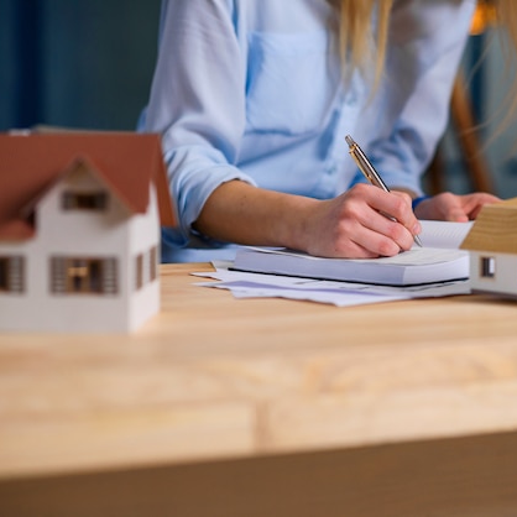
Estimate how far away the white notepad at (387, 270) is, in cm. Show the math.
Opposite edges: (232, 263), (462, 242)
True size ≈ 20.3 cm
Size in pixels = √((462 - 232)² + (263 - 242)²) = 231 px
Focal length ≈ 950 px
Distance from the camera = focal length · true size / size in pixels = 950 · 20.3 / 231 = 83.5 cm
